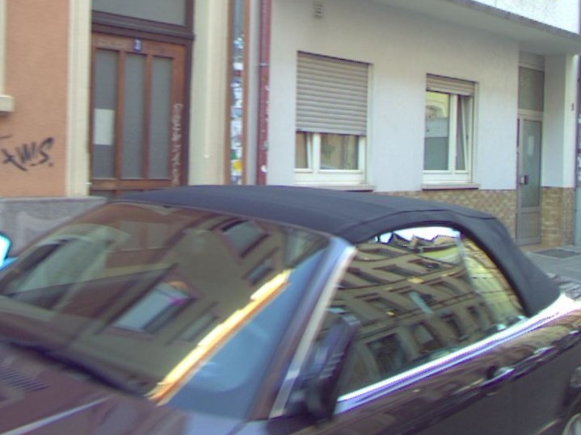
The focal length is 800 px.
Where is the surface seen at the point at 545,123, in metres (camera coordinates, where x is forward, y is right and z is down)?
(14.63, 4.12, -1.54)

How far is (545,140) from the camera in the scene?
14615mm

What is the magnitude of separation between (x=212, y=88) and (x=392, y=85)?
318 cm

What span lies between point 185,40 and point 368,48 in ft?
9.32

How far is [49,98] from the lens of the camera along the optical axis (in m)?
5.97

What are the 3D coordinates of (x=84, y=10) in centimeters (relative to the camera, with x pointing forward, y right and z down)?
(617, -162, -160)

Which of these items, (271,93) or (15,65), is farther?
(271,93)

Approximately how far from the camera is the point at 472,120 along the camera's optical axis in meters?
12.1

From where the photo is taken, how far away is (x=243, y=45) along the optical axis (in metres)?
7.64

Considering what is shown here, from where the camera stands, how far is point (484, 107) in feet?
39.5

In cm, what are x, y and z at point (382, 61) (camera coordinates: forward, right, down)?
(982, 104, -177)

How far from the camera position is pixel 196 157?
24.8 feet

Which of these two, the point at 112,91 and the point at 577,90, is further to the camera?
the point at 577,90

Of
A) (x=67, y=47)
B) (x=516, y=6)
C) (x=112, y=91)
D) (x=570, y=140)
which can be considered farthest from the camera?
(x=570, y=140)

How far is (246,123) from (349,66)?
204 cm

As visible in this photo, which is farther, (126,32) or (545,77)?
(545,77)

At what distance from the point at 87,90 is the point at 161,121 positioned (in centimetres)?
101

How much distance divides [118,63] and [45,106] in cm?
101

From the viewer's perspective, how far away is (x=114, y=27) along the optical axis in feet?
22.0

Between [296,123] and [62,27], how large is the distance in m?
3.15

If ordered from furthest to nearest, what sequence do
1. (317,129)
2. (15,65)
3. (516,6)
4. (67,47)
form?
1. (516,6)
2. (317,129)
3. (67,47)
4. (15,65)

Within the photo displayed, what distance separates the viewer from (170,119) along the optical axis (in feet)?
24.3

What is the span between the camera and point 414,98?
10468 millimetres
